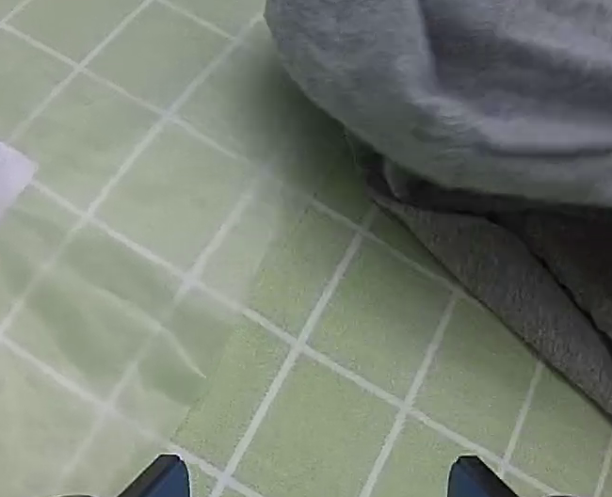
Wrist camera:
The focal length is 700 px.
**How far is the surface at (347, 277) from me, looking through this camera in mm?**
229 mm

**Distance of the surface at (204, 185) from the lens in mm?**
230 mm

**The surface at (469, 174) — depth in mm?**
195 mm

